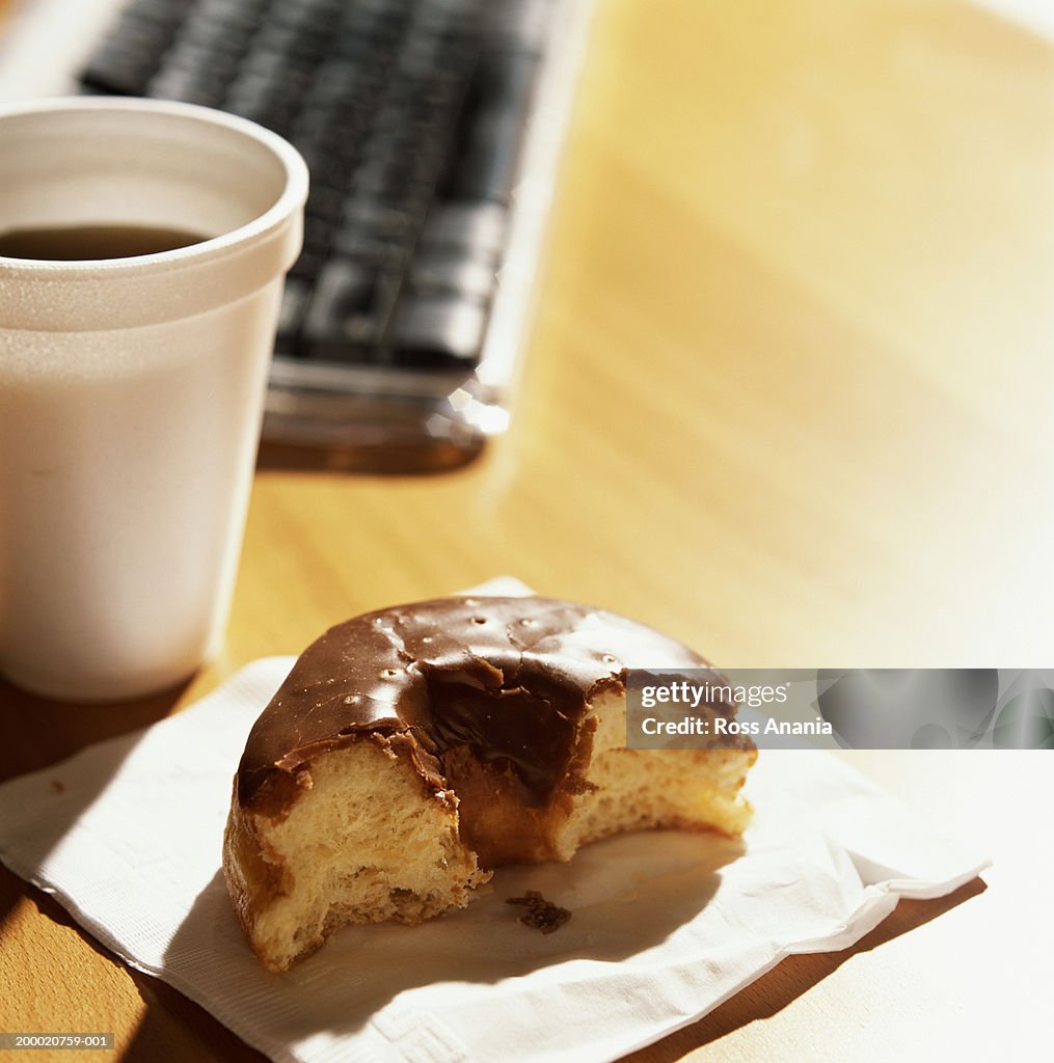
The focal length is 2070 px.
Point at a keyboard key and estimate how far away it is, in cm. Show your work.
Position in the image: (439, 329)
Endpoints: (395, 337), (485, 322)
Size in pixels = sqrt((485 - 395)**2 + (337 - 322)**2) = 91 px
True size ~ 2.0 cm
Distance from the camera = focal length * true size / size in pixels = 2070 * 2.0 / 91 = 45.5 cm
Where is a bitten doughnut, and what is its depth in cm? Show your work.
Position in the image: (449, 763)
Endpoints: (223, 844), (717, 678)
Size in pixels = sqrt((717 - 223)**2 + (844 - 678)**2) = 521 px
True size ~ 8.6 cm
Distance from the camera = focal length * true size / size in pixels = 2070 * 8.6 / 521 = 34.2 cm
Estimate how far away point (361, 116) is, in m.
0.540
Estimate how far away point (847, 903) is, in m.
0.341
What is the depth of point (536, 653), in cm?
34.4
